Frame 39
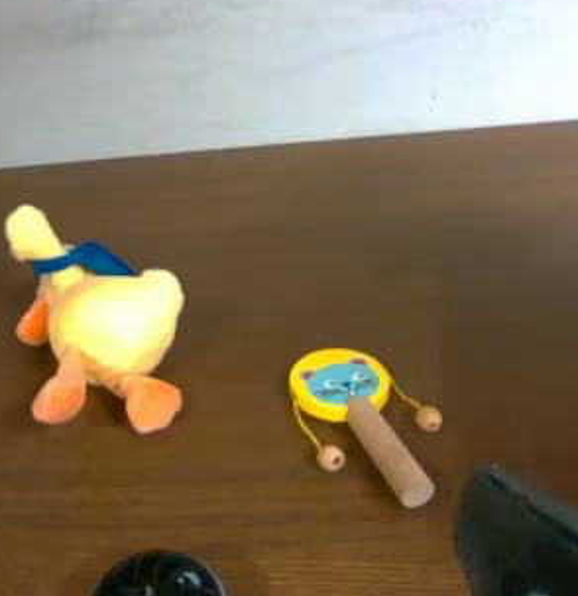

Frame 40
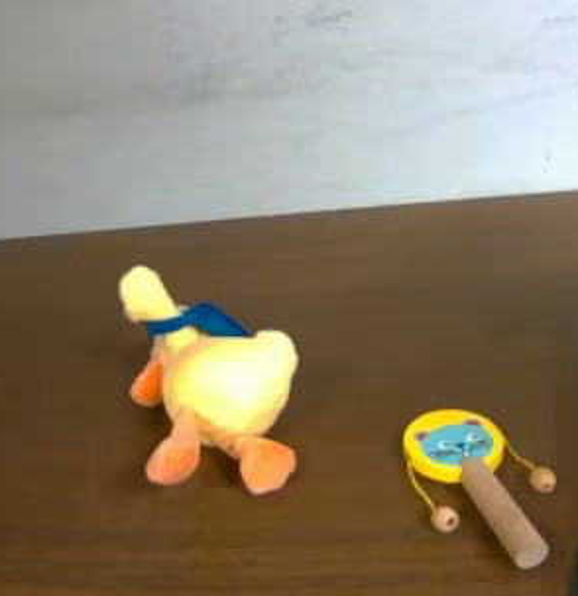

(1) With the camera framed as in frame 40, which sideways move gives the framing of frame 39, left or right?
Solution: right
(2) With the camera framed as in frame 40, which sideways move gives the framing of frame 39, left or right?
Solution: right
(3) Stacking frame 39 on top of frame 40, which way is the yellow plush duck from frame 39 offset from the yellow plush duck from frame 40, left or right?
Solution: left
